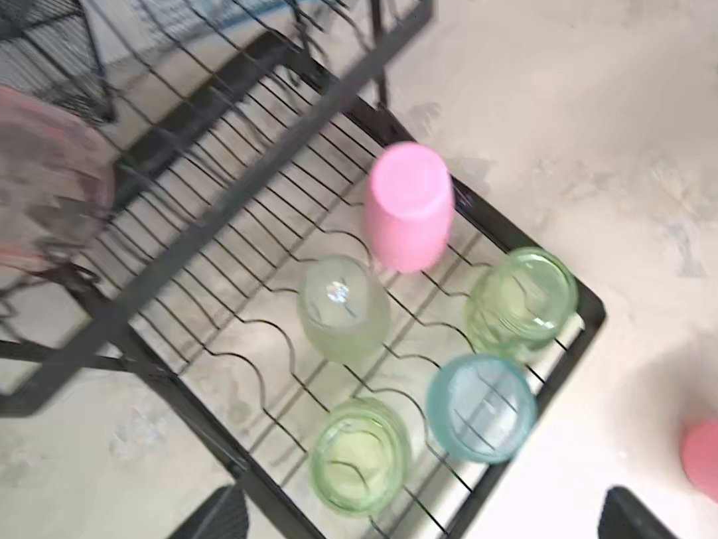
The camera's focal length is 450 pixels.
To hold on to the teal cup located at (x=481, y=407) with a single half-width crop, which side should I cut away, right or left?
left
Scanning the photo from its right edge to its left, does the centre come before or after the teal cup located at (x=481, y=407)?
after
After turning the picture upside down, would the pale yellow-green cup located at (x=344, y=308) end up nearer the top edge than the solid pink cup located at (x=407, y=206)?
yes
If a banner gradually covered the image from the top down, which of the pale yellow-green cup located at (x=344, y=308) or the teal cup located at (x=481, y=407) would be hidden first?
the pale yellow-green cup
